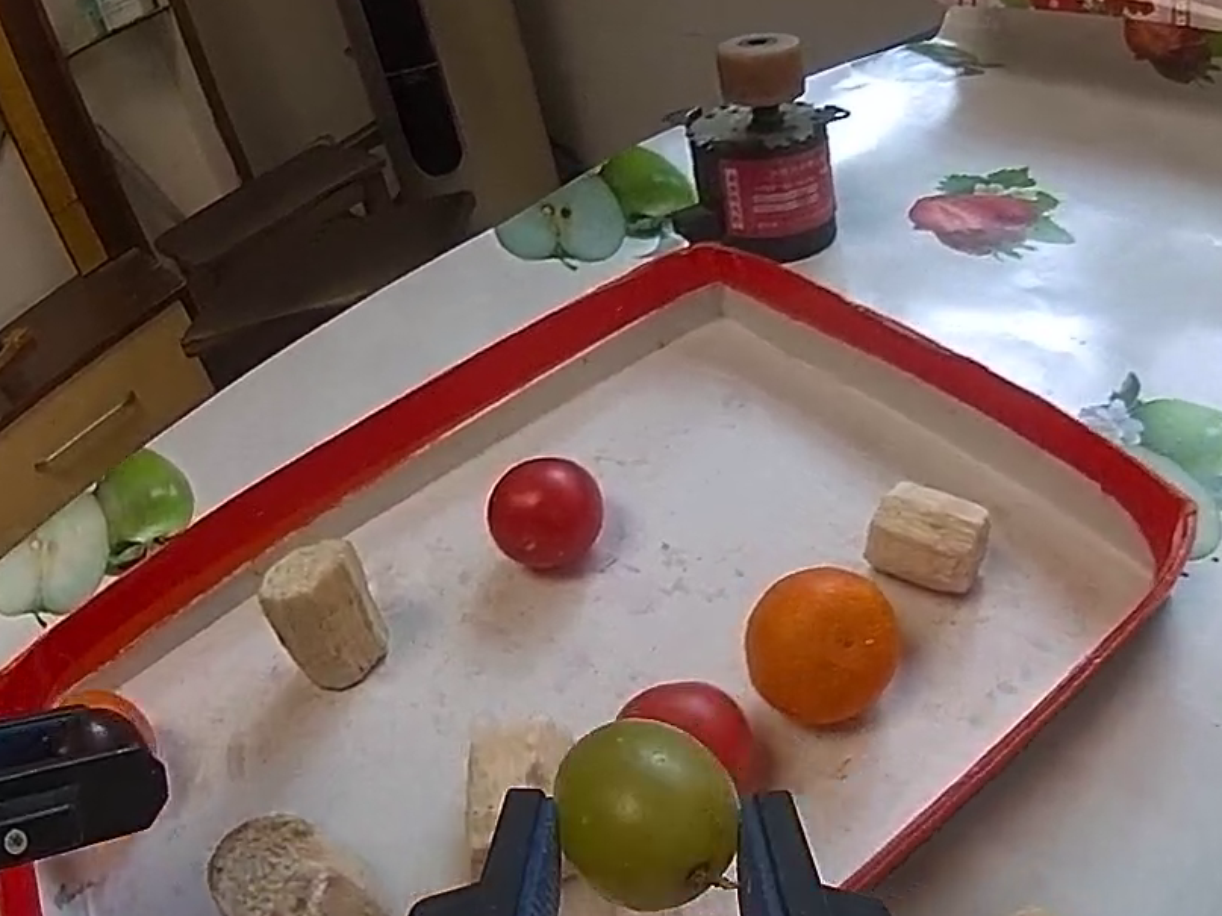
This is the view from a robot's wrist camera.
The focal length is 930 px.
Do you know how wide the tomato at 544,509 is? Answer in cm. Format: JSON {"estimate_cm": 3.1}
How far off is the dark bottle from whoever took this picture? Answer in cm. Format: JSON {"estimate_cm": 33.7}
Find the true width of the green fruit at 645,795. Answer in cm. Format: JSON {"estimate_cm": 2.7}
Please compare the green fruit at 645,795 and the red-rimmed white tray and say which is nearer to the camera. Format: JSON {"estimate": "green fruit"}
